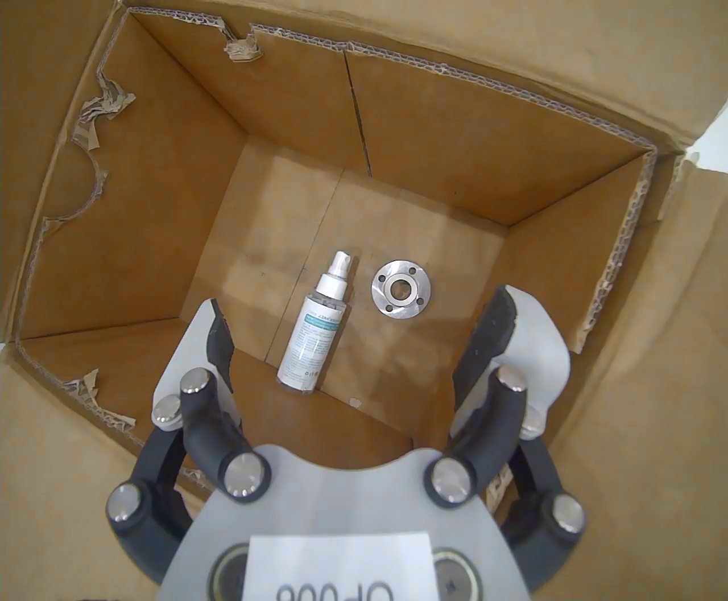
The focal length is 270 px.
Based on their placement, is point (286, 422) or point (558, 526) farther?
point (286, 422)

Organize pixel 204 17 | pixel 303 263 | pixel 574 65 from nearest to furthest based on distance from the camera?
pixel 574 65, pixel 204 17, pixel 303 263

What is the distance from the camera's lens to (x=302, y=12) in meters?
0.12

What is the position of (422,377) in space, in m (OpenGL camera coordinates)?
(0.066, -0.082, -0.263)

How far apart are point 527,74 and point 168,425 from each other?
177 mm

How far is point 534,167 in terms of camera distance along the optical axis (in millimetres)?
148

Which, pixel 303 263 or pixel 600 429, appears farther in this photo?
pixel 303 263

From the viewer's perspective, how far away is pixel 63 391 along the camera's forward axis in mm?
142

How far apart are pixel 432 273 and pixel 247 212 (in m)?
0.20

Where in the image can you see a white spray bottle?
(317, 326)

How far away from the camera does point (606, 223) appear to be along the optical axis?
0.375 feet

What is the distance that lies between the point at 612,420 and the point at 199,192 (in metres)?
0.34

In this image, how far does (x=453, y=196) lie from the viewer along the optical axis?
23.3cm

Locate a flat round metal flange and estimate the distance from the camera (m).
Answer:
[401,287], 0.257 m

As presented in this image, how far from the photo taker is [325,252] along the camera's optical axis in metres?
0.28

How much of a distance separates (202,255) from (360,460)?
0.857 feet

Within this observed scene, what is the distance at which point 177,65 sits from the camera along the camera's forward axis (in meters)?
0.19

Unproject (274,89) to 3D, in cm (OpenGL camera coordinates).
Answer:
(-5.6, 14.3, -18.5)

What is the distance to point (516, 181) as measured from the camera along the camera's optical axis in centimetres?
16.9
